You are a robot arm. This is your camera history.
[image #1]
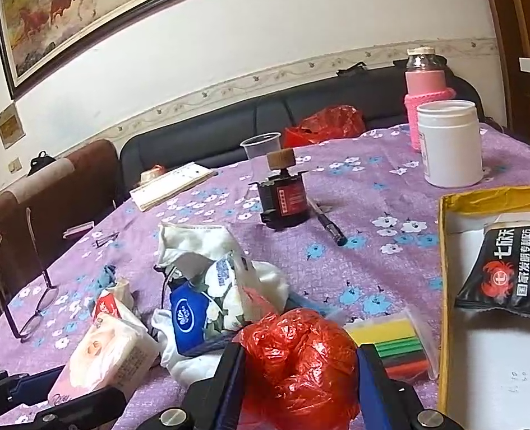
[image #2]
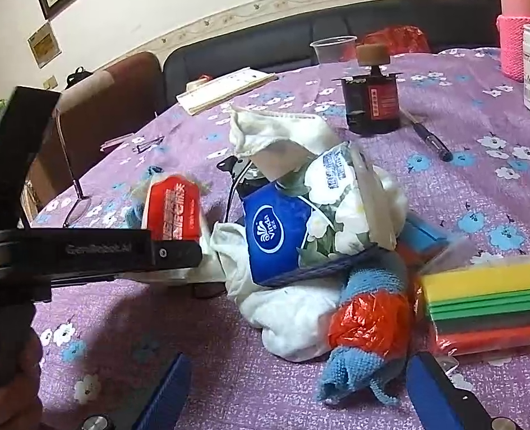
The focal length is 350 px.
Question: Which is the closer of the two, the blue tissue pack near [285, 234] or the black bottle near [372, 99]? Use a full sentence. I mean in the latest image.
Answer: Comparing how far the blue tissue pack near [285, 234] and the black bottle near [372, 99] are from the camera, the nearer is the blue tissue pack.

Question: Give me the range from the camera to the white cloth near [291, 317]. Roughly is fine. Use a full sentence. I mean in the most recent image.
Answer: The distance between the lens and the white cloth near [291, 317] is 16 centimeters.

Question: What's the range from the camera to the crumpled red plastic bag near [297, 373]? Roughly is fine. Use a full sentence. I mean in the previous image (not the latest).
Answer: The distance from the camera to the crumpled red plastic bag near [297, 373] comes out to 11 centimeters.

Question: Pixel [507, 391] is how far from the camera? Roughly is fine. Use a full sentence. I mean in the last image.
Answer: The distance from the camera to pixel [507, 391] comes out to 11 centimeters.

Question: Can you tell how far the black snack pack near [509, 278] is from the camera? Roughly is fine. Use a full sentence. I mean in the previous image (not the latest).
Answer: Looking through the camera, the black snack pack near [509, 278] is about 18 centimeters away.

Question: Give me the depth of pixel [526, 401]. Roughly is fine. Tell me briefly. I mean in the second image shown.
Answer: Measured from the camera, pixel [526, 401] is 10 centimeters away.

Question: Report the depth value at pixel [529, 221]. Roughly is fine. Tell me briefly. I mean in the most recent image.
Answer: The depth of pixel [529, 221] is 18 centimeters.

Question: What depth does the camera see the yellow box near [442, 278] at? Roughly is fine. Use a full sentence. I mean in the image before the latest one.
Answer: In camera coordinates, the yellow box near [442, 278] has a depth of 20 centimeters.

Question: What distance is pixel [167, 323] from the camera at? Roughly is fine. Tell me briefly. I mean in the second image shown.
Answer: The photo places pixel [167, 323] at a depth of 21 centimeters.

